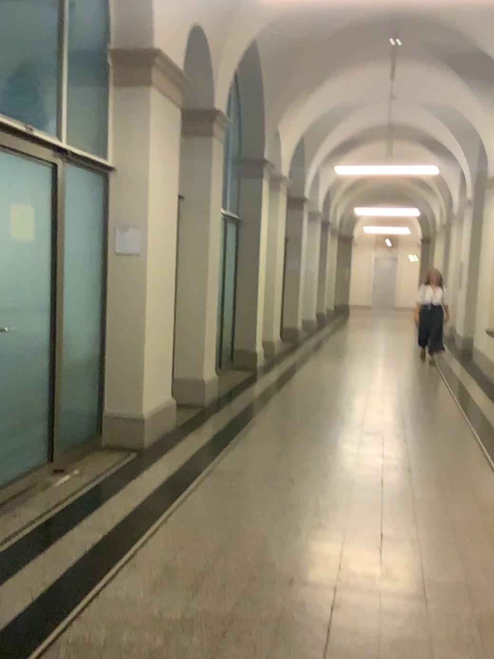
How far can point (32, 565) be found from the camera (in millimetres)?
3467

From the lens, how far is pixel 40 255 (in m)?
4.94

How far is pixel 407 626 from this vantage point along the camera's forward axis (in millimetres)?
3031

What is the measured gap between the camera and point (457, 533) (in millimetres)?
4135

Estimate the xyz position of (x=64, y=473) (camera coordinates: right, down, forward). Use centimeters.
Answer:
(-119, 94, 491)

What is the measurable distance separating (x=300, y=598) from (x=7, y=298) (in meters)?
2.48

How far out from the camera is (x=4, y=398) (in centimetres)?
453

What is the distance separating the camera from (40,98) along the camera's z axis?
4.99m

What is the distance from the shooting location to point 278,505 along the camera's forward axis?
14.6 ft

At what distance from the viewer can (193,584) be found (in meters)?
3.35

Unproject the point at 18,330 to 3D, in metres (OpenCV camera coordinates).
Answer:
(-1.42, 0.01, 4.69)

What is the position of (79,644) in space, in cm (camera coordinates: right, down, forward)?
(-62, 116, 277)

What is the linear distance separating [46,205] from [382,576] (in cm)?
311

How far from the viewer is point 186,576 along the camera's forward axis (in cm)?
342
